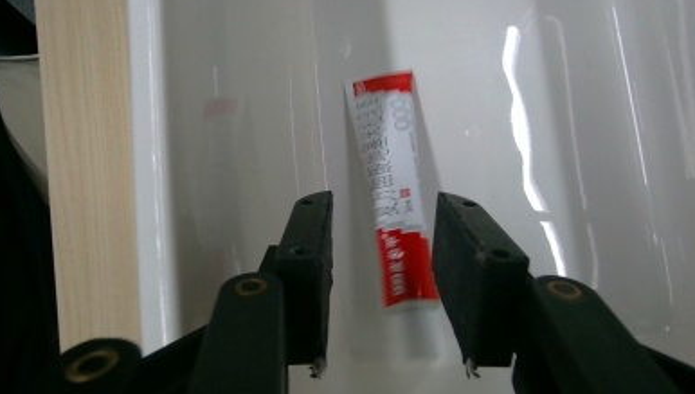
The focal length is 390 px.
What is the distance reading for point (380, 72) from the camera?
202mm

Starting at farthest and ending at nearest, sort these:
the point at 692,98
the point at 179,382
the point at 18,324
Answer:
the point at 18,324
the point at 692,98
the point at 179,382

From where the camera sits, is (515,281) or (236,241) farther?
(236,241)

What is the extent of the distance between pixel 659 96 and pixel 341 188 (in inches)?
6.33

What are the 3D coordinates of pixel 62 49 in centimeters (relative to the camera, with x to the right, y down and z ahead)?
(-16.7, -8.6, 22.4)

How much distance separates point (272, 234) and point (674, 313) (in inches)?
7.62

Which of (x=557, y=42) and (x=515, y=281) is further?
(x=557, y=42)

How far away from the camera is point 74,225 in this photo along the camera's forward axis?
21.4cm

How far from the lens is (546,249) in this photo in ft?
0.616

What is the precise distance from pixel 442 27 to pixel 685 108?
0.122 meters

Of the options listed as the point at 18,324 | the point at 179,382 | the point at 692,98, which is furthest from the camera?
the point at 18,324

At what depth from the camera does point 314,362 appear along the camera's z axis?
0.081 m

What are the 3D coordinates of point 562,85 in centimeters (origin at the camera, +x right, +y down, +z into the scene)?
(10.7, -5.5, 19.3)

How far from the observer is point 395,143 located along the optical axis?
7.57 inches

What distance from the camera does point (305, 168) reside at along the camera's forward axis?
204mm

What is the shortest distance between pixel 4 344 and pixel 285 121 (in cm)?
26.0

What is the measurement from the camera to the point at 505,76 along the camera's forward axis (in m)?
0.197

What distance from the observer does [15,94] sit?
1.014ft

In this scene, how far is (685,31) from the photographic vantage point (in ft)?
0.623

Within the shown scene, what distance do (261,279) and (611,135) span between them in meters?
0.191

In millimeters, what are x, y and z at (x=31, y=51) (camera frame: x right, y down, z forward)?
(-373, -172, 454)

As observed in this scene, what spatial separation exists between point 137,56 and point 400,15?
148mm

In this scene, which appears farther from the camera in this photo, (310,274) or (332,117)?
(332,117)
